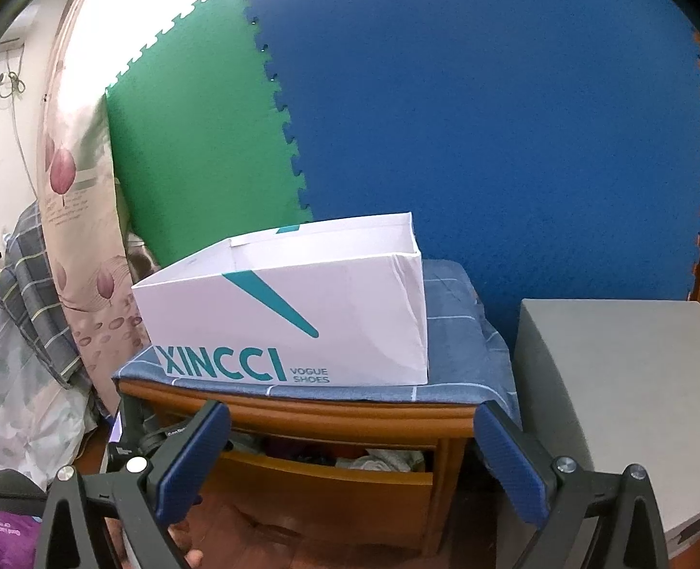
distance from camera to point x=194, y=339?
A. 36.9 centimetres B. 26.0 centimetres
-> B. 26.0 centimetres
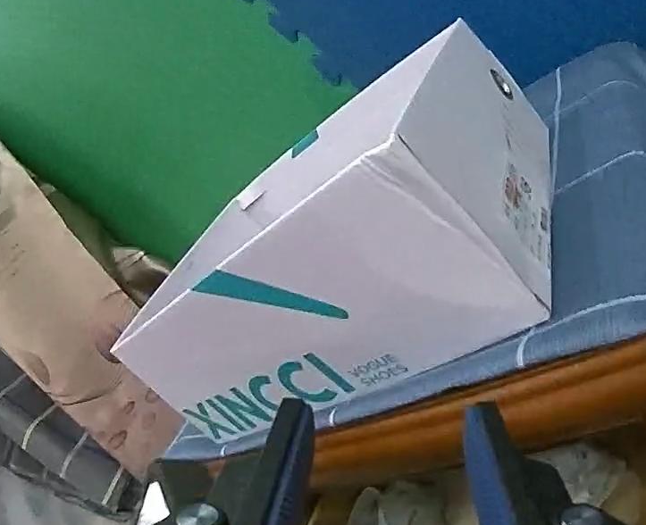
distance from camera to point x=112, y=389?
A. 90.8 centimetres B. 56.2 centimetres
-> A. 90.8 centimetres
